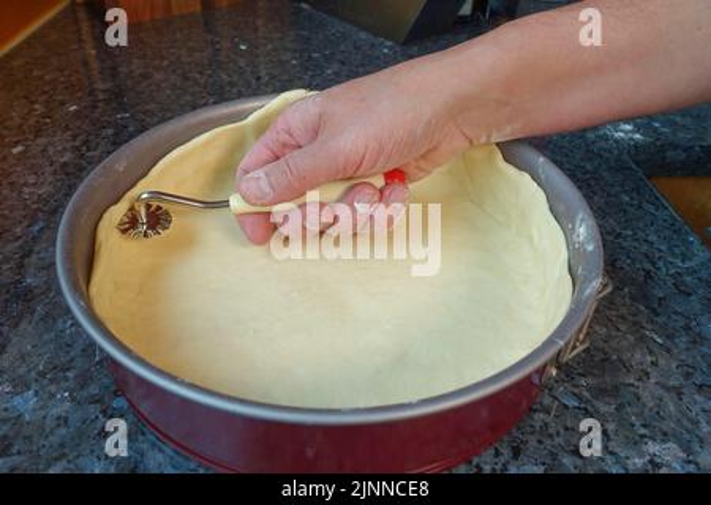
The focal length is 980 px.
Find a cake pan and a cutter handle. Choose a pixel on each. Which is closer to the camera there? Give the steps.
Cake pan: at (323, 428), depth ≈ 39.2 cm
Cutter handle: at (323, 191), depth ≈ 51.1 cm
Comparison: 39.2 < 51.1
Answer: cake pan
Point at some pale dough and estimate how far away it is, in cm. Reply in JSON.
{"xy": [323, 299], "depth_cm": 50.1}
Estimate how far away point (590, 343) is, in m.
0.502
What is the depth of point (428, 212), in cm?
55.8
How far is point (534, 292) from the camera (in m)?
0.505
